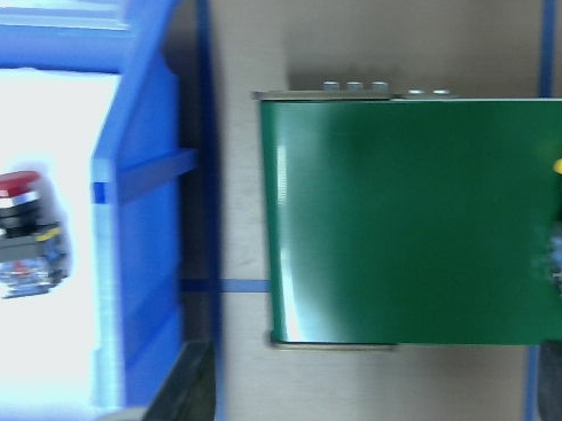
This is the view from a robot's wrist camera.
Operator: Is 40 cm of forward travel too little to carry the fingertips to the point where they line up with the blue bin at (x=40, y=26)?
Robot: no
Operator: Which side of the blue bin at (x=40, y=26) are the jaws on in the picture, left or right?
Robot: right
Operator: Should the gripper be moved down or up in the picture so that it moves away from the blue bin at (x=40, y=26)?
Robot: down
